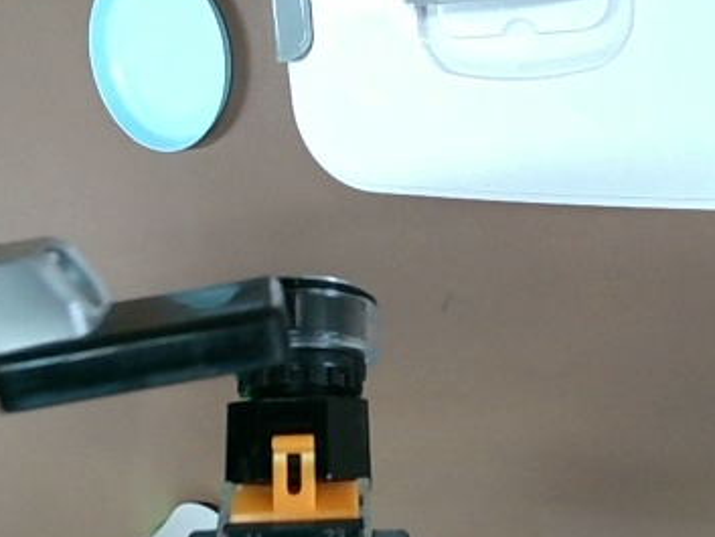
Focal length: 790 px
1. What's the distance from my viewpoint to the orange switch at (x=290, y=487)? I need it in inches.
Around 5.7 in.
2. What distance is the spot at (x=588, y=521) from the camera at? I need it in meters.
Around 0.680 m.
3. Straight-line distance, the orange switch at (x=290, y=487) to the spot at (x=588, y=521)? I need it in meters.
Around 0.605 m.
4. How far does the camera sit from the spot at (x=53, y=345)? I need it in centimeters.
Around 14.8 cm.
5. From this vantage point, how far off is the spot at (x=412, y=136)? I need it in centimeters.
Around 48.5 cm.
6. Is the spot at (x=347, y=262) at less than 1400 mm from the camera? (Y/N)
Y.
